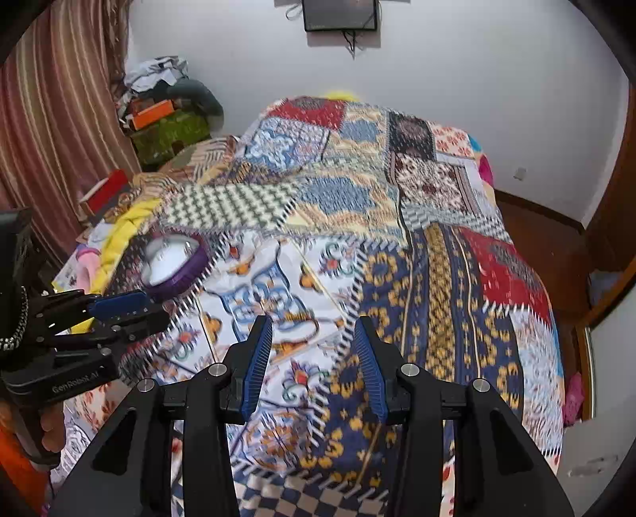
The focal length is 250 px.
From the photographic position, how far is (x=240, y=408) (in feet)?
0.210

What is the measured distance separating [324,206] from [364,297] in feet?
0.549

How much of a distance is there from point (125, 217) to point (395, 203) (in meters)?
0.623

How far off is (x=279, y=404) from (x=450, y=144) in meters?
0.770

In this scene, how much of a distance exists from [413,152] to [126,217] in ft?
2.544

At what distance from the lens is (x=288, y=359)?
23.2 cm

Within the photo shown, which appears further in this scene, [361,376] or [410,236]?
[410,236]

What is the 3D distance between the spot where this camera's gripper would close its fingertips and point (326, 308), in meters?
0.145

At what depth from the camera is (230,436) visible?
6.75 inches

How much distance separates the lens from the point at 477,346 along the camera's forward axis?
0.545 ft

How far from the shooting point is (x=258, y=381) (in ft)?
0.279

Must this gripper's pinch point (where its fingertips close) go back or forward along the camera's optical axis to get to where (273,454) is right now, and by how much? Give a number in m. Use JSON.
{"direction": "forward", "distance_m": 0.028}

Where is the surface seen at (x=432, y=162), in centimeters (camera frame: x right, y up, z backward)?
(33.5, 27.5, -57.3)

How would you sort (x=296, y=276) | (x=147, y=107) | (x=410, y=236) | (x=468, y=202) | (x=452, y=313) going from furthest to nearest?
1. (x=147, y=107)
2. (x=468, y=202)
3. (x=410, y=236)
4. (x=296, y=276)
5. (x=452, y=313)

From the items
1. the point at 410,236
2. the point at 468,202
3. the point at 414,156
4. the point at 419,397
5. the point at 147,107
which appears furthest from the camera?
the point at 147,107

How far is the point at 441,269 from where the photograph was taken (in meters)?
0.239

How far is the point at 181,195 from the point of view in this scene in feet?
1.396

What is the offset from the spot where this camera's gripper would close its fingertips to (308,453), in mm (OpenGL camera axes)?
(-2, -100, -7)

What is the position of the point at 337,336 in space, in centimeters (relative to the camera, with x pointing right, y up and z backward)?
(2.9, -7.7, -24.9)

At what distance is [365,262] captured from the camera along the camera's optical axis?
0.940ft

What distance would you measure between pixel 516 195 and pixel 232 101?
214.6cm

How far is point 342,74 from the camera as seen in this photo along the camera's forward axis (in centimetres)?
111.6

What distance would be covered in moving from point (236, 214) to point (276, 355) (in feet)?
0.727

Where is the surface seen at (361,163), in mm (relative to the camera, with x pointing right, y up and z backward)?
(121, 234, -539)

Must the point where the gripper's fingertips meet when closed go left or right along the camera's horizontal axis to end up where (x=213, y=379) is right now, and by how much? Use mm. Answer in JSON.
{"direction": "left", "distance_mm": 34}

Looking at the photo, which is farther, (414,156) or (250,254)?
(414,156)

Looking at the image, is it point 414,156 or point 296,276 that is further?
point 414,156
